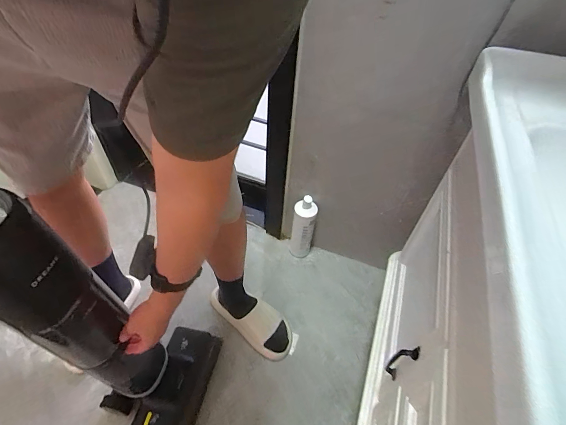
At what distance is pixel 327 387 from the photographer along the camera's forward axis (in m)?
0.867

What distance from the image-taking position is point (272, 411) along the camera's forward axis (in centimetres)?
82.3

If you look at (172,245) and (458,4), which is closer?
(172,245)

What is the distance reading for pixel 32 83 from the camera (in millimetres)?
506

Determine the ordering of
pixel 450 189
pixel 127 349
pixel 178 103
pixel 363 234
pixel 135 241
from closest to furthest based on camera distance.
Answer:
1. pixel 178 103
2. pixel 450 189
3. pixel 127 349
4. pixel 363 234
5. pixel 135 241

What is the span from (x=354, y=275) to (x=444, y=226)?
638 millimetres

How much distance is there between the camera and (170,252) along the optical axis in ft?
1.465

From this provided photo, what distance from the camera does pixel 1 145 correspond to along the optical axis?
51.9cm

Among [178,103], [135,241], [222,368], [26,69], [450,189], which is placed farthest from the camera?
[135,241]

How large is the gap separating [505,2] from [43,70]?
0.716 m

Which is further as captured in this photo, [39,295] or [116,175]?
[116,175]

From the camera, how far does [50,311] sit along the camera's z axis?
445 millimetres

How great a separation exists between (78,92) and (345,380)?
92.2 cm

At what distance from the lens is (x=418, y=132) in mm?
764

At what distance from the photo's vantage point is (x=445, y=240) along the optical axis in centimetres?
47.6

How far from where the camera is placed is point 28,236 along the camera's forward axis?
1.349 ft

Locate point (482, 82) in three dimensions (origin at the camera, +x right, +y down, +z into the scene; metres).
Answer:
(0.277, -0.179, 0.447)

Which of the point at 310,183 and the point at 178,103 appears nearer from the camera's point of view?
the point at 178,103

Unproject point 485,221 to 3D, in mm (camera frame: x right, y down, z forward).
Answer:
(194, 9, 303)

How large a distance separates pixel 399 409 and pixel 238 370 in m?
0.560

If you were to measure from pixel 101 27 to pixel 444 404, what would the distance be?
23.01 inches

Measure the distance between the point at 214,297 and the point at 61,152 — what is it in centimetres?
61.7

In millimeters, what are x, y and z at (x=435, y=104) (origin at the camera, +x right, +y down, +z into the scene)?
(332, -234, 698)
